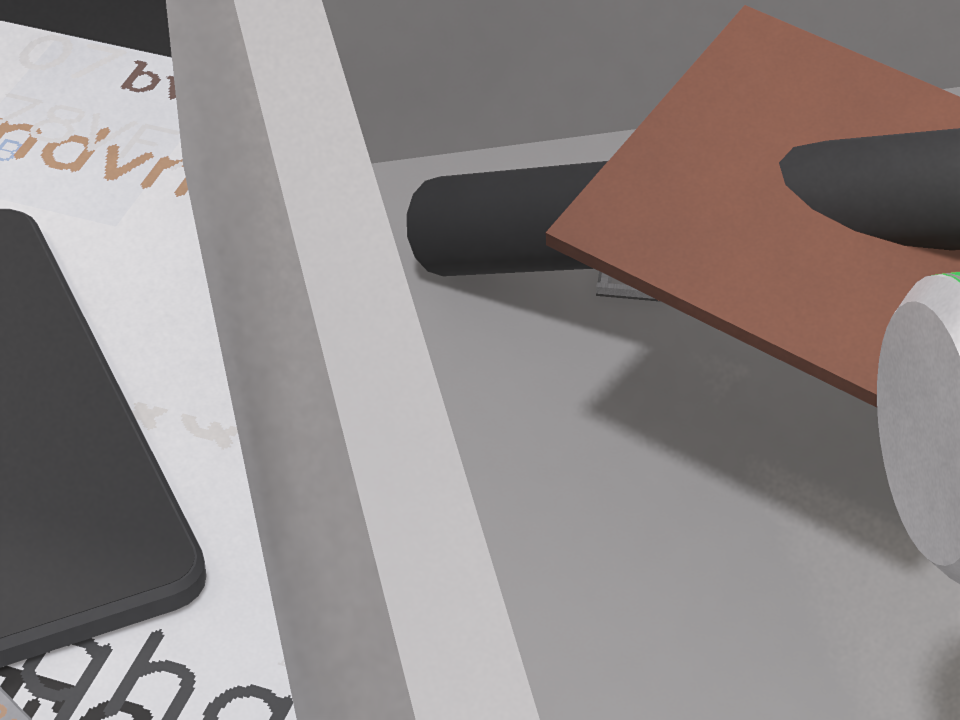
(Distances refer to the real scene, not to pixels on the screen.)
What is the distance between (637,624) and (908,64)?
0.211m

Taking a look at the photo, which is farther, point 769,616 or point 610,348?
point 610,348

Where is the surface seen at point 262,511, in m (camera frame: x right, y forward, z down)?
(-0.046, 0.496, 0.032)

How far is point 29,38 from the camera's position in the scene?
0.667m

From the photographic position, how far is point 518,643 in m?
0.495

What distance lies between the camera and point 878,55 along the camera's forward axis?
24.87 inches

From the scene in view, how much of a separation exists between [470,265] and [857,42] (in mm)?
136

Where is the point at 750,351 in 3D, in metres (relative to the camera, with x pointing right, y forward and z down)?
(0.065, 0.564, -0.002)

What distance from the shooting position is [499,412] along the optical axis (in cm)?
54.8

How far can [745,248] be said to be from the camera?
1.588ft

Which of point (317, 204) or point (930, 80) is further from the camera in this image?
point (930, 80)

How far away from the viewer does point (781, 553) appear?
51.4 centimetres

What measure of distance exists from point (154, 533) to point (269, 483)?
0.060m

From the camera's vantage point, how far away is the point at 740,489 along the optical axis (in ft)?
1.735

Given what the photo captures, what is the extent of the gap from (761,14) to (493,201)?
7.8 centimetres

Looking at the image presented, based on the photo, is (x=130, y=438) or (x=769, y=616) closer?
(x=769, y=616)

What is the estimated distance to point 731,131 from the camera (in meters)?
0.504
